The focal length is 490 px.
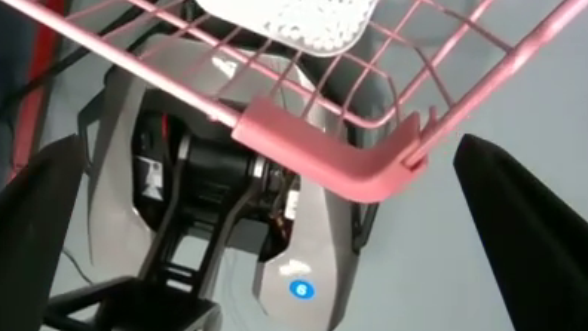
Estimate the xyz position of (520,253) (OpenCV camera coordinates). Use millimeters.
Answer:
(43, 17, 101)

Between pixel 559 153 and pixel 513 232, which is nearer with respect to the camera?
pixel 513 232

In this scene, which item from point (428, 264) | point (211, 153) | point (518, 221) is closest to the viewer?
point (518, 221)

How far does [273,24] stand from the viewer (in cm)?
24.0

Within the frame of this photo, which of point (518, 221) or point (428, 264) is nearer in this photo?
point (518, 221)

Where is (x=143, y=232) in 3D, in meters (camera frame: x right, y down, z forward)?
(-0.330, 0.147, 1.024)

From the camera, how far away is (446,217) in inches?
43.99

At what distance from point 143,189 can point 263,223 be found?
266 mm

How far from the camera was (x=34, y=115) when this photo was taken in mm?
1125

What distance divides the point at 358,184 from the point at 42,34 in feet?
3.337

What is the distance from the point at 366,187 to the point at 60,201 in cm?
15.7

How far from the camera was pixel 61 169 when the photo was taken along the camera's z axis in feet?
0.323

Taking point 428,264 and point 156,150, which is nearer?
point 156,150

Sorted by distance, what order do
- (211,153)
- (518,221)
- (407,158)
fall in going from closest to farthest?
(518,221) < (407,158) < (211,153)

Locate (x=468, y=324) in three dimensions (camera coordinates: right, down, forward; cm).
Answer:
(43.0, 40.1, 129.1)

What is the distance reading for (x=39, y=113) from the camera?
113.7cm

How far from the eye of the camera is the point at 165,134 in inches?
35.39

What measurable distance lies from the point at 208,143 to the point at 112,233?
345 millimetres

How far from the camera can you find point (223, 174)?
0.931 meters

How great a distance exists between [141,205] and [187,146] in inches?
7.97

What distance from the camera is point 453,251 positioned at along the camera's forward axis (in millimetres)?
1164

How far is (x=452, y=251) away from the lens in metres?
1.165

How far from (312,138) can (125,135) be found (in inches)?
29.15
